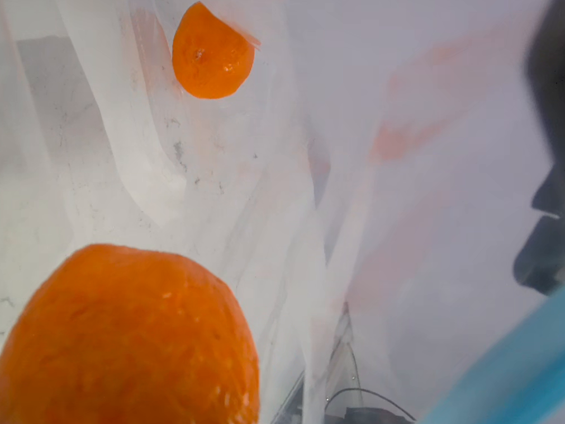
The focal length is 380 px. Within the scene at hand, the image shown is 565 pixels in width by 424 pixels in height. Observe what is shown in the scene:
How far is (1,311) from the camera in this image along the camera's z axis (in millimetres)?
182

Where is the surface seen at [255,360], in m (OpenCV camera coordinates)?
(-0.007, 0.035, 0.093)

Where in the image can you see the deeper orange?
(212, 52)

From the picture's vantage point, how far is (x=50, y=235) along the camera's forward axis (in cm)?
21.7

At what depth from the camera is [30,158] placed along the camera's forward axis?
0.211 metres

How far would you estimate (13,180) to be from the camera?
19.9 cm

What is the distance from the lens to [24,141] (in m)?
0.209

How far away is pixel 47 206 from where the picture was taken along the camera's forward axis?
21.7 centimetres

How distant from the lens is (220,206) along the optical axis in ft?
1.335

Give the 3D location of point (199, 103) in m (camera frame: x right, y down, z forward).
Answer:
(-0.087, -0.103, 0.390)

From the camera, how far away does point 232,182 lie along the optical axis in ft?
1.431
